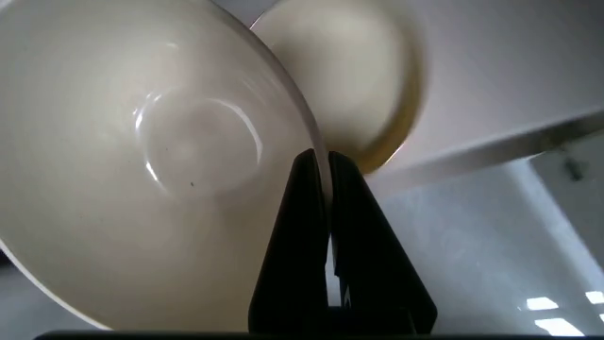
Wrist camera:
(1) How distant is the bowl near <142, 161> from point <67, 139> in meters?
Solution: 0.035
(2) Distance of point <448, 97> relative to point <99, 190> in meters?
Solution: 0.205
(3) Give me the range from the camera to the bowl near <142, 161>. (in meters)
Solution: 0.172
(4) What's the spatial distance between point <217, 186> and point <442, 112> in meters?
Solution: 0.141
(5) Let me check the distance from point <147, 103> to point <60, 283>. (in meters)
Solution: 0.093
